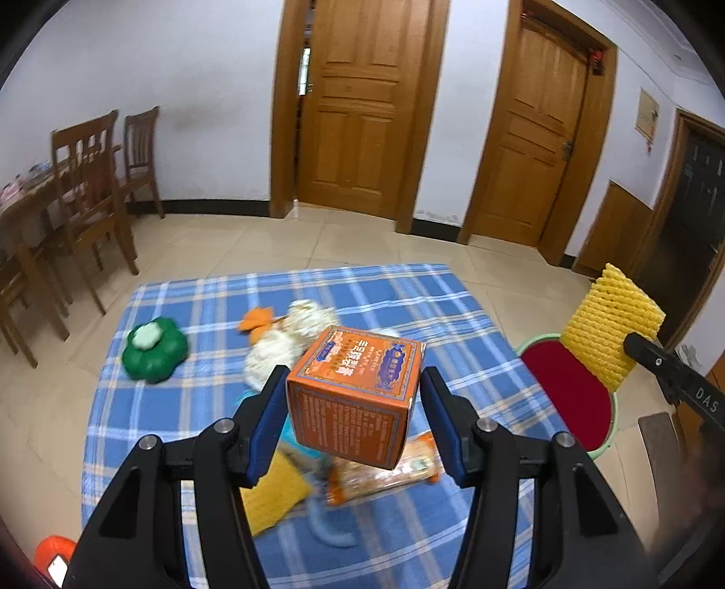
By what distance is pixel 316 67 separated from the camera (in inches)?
56.41

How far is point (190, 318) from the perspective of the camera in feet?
1.094

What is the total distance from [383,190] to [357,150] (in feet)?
1.169

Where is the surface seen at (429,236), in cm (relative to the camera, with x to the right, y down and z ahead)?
(48.6, -44.1, 187.3)

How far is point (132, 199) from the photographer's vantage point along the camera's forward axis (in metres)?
1.699

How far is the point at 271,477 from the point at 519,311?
1520 mm

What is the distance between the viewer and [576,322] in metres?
0.180

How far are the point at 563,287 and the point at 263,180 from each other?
2285mm

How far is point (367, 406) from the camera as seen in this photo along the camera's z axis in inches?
3.57

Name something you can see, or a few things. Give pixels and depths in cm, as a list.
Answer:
- blue plaid tablecloth [181,408]: 23.4 cm
- orange carton [358,394]: 9.2 cm

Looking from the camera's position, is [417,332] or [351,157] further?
[351,157]

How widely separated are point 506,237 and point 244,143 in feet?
6.959

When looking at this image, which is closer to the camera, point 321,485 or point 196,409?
point 321,485

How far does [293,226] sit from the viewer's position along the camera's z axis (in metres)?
1.781

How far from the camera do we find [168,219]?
69.24 inches

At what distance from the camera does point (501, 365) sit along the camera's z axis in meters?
0.331

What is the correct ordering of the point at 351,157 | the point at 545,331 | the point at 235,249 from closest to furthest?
the point at 545,331 < the point at 235,249 < the point at 351,157

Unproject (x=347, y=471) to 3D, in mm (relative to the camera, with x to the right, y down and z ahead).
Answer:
(-10, 146, 204)
